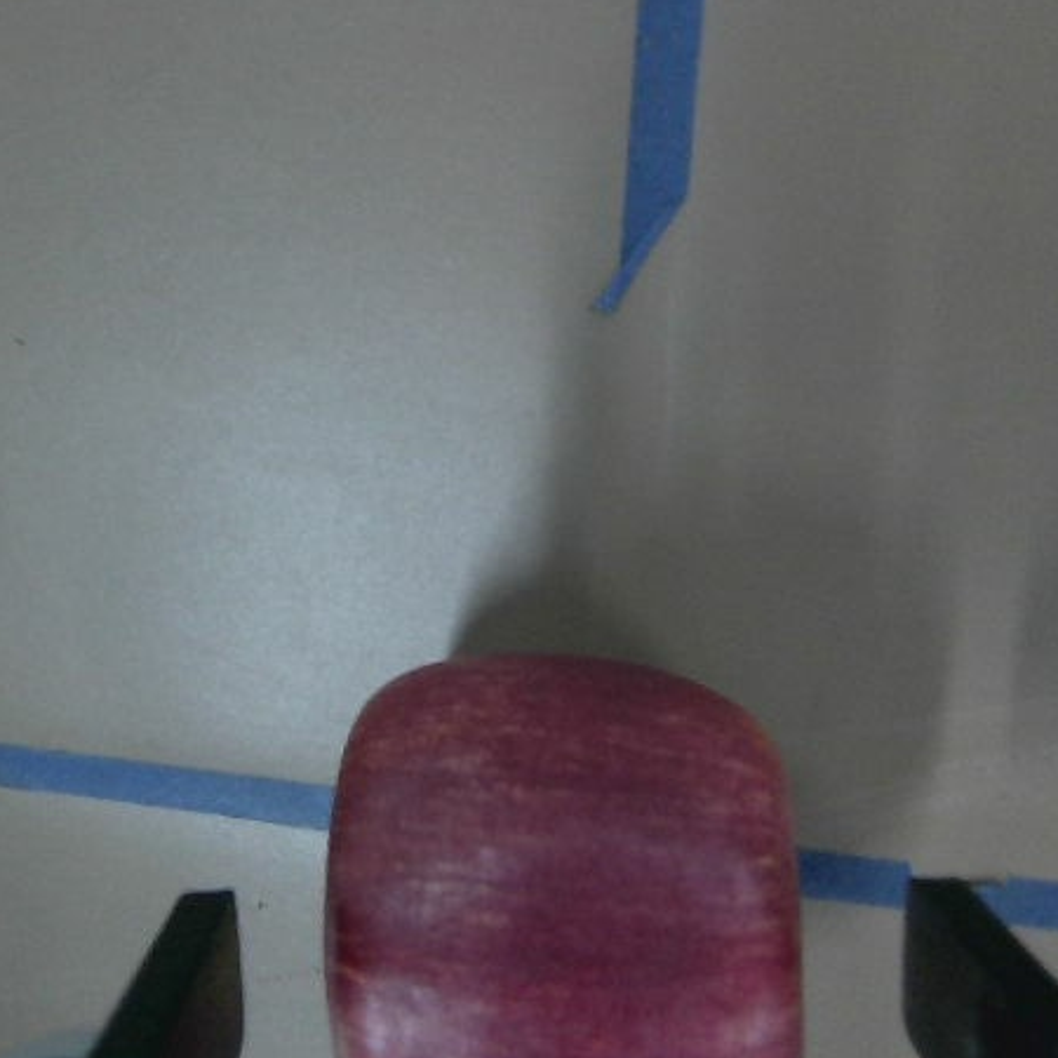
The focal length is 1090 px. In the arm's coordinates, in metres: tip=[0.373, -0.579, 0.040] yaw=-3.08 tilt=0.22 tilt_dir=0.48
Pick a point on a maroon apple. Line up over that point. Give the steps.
Maroon apple: pixel (565, 878)
Where the gripper would land: (564, 908)
Offset right in the picture: about 0.003 m
Offset up in the picture: about 0.017 m
Picture right, in the arm's axes = (cos(yaw), sin(yaw)) = (cos(-3.08), sin(-3.08)) = (-0.998, -0.062)
Picture up, in the arm's axes = (-sin(yaw), cos(yaw)) = (0.062, -0.998)
Move = offset right * picture right + offset up * picture up = 0.003 * (-0.998, -0.062) + 0.017 * (0.062, -0.998) = (-0.002, -0.017) m
Target = tip + move = (0.373, -0.579) + (-0.002, -0.017) = (0.371, -0.596) m
Length of the move = sqrt((-0.002)^2 + (-0.017)^2) = 0.017 m
Lined up to begin with (within 0.02 m)? 0.017 < 0.02, so yes
